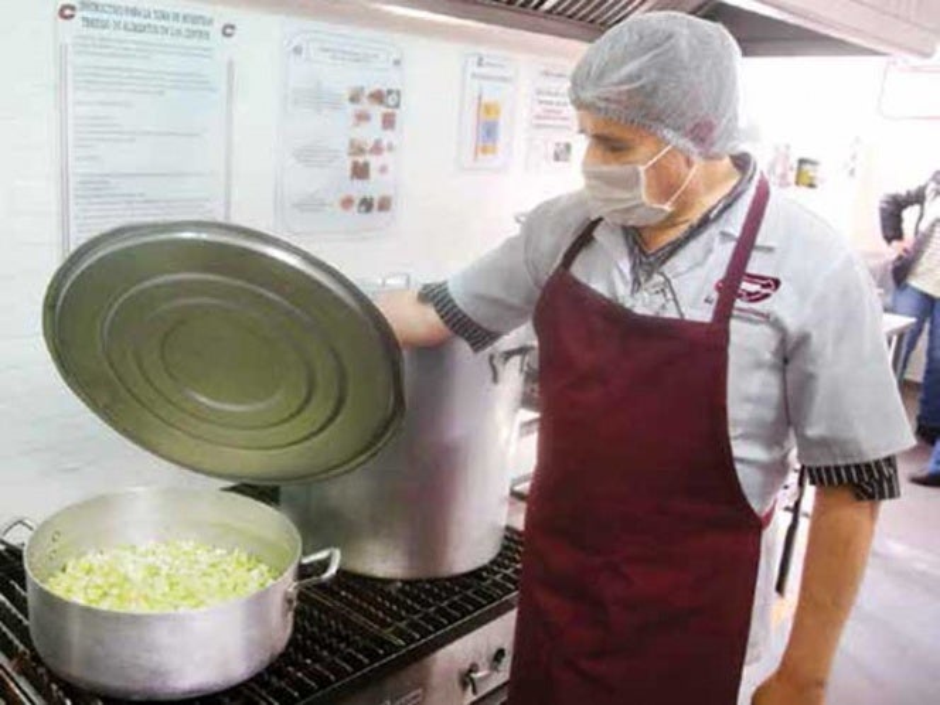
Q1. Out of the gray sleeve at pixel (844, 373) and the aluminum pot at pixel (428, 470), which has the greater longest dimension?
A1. The aluminum pot is the larger one.

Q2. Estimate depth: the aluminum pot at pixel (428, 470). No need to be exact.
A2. 1.9 m.

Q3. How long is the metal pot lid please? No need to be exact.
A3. Maybe 0.5 m.

